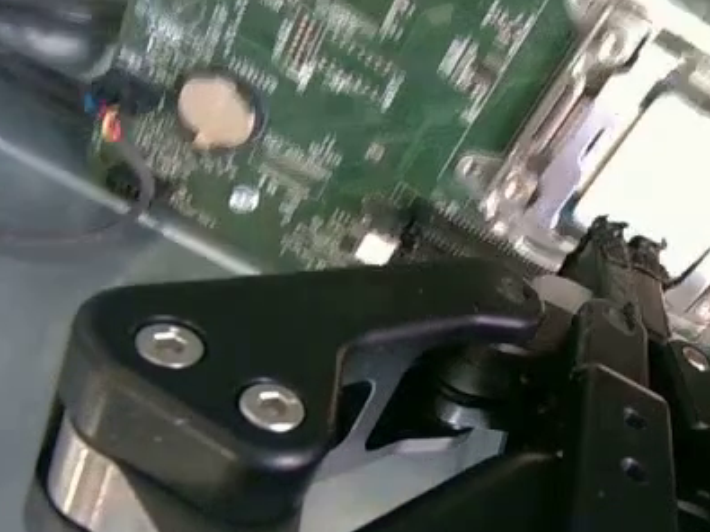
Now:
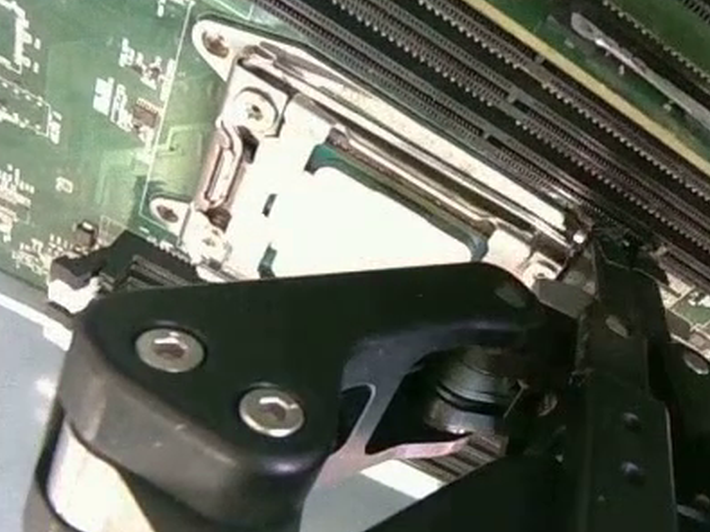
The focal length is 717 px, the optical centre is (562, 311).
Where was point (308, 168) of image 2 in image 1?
[646, 100]
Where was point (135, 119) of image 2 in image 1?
[475, 77]
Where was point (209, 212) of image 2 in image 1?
[528, 159]
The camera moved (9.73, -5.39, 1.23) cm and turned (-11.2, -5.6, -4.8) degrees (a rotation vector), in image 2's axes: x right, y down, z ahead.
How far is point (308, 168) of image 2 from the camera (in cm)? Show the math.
In image 1: (646, 100)
Lens distortion: small
With the camera's turn undone = (646, 100) rotated by (11.2, 5.6, 4.8) degrees = (754, -57)
Shift in x = 754 - 308 = 446 px
Pixels from centre = 754 - 562 = 192 px
Depth = (focal length * move right - pixels from centre * move ahead) / shift = (717 * 9.73 - 192 * 1.23) / 446 = (6976.41 - 236.16) / 446 = 6740.25 / 446 = 15.1 cm
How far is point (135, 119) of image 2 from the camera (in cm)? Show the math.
In image 1: (475, 77)
Lens distortion: small
With the camera's turn undone = (475, 77) rotated by (11.2, 5.6, 4.8) degrees = (569, -93)
Shift in x = 569 - 135 = 434 px
Pixels from centre = 569 - 562 = 7 px
Depth = (focal length * move right - pixels from centre * move ahead) / shift = (717 * 9.73 - 7 * 1.23) / 434 = (6976.41 - 8.61) / 434 = 6967.8 / 434 = 16.1 cm
